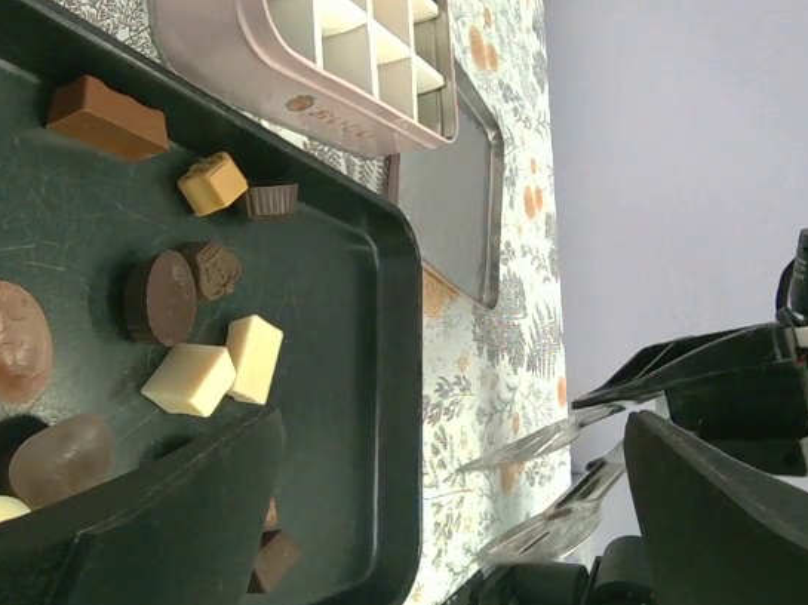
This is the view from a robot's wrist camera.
- lateral offset of the mottled metal tray at pixel x=444, y=189 from the gripper fingers? Report lengths in cm. Answer in a sentence.
- It's 1.3 cm left.
- How much further along its pointing direction must the tool tip go to reach the level of the black tray at pixel x=42, y=215? Report lengths in cm. Tell me briefly.
- Around 8.8 cm forward.
- What forward advance puts the fingertips level with the mottled metal tray at pixel x=444, y=189? Report lengths in cm. Tell me briefly.
- Still 33.5 cm.
- How big is the sideways gap from the hand to the black tray at pixel x=42, y=215, and which way? Report lengths in cm. Tell me briefly.
- Best guess: 14.1 cm left.
